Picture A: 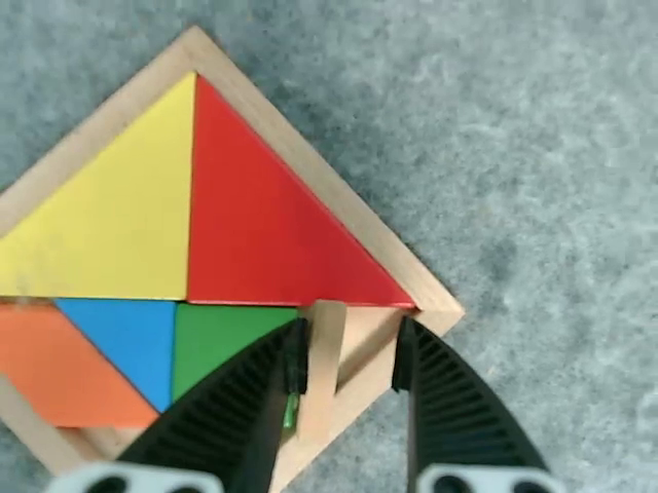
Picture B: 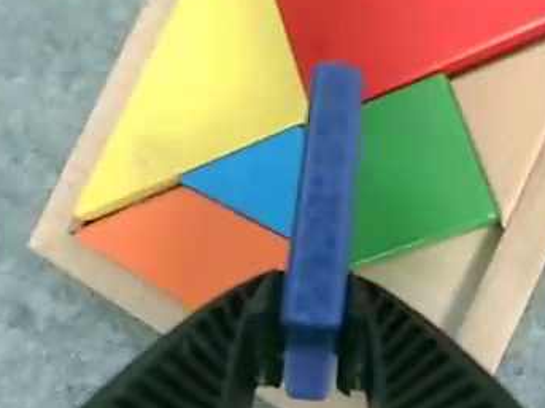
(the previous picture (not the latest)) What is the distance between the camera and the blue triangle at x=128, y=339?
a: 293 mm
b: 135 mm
b
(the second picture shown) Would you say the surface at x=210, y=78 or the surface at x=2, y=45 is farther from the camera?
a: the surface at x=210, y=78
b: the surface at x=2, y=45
b
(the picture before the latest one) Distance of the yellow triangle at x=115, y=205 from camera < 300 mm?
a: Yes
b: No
a
